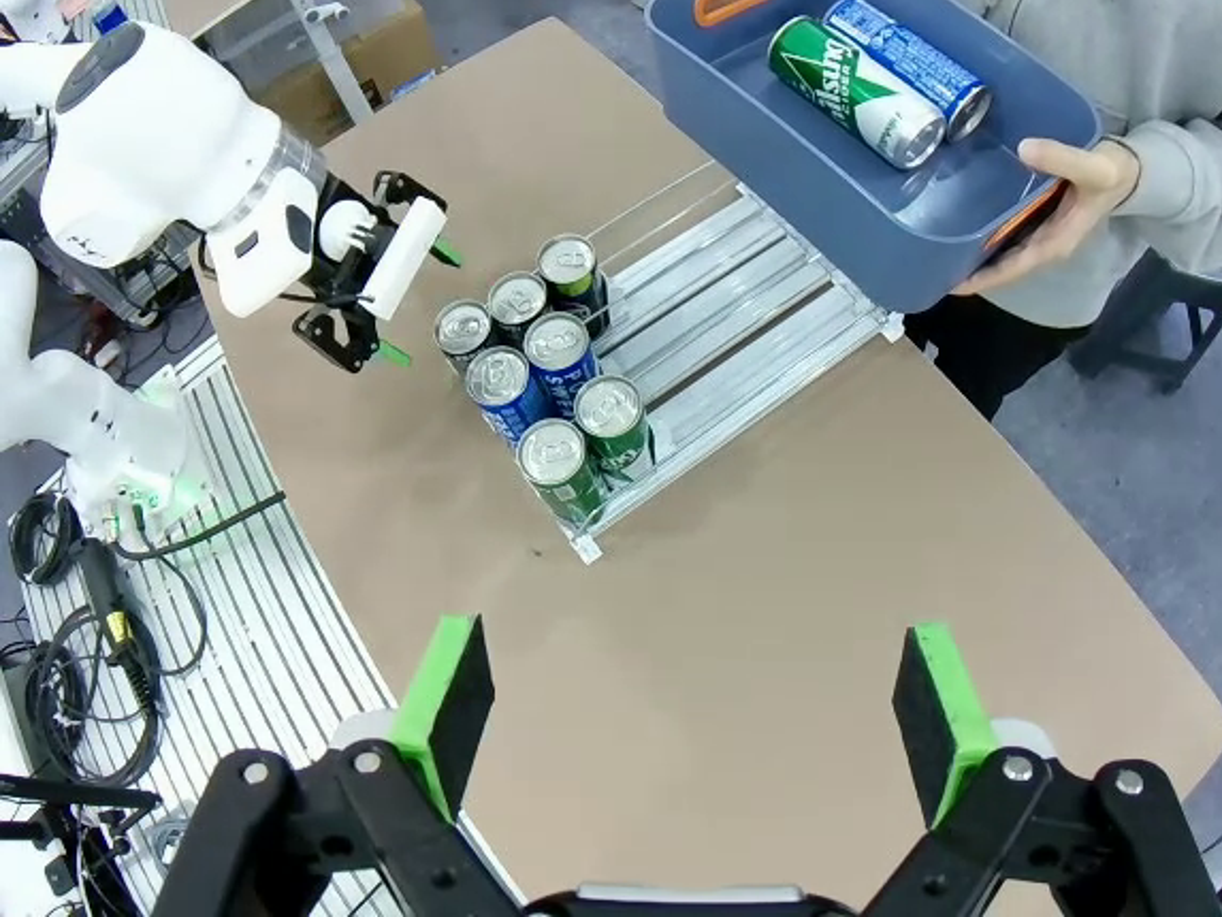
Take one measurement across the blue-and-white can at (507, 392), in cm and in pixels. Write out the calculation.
True size ≈ 4.5 cm
Opposite edges: (483, 409), (531, 377)
Apparent size = √((531 − 483)² + (409 − 377)²) = 58 px
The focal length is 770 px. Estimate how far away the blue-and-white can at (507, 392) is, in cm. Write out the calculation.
Distance = focal length × true size / apparent size = 770 × 4.5 / 58 = 59.7 cm
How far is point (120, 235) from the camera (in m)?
0.378
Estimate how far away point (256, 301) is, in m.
0.416
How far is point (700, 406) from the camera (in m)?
0.715
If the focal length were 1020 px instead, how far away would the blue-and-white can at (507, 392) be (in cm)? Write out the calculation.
Distance = focal length × true size / apparent size = 1020 × 4.5 / 58 = 79.1 cm
